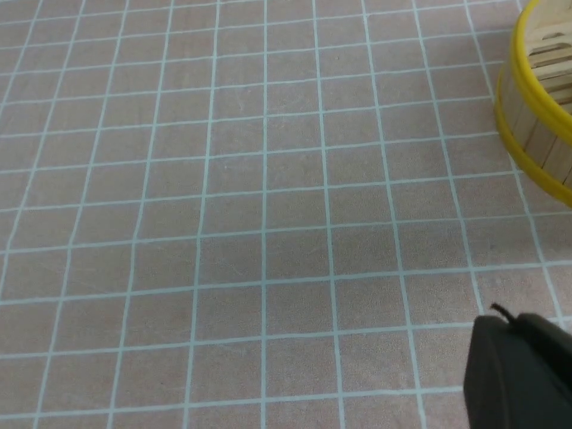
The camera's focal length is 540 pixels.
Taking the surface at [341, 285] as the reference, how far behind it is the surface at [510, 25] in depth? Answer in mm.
124
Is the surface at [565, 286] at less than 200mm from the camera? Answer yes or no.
no
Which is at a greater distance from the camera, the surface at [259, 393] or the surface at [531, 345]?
surface at [259, 393]
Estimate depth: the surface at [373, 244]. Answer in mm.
386
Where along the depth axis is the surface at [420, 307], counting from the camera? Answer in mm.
357
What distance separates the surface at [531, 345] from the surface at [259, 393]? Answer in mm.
262
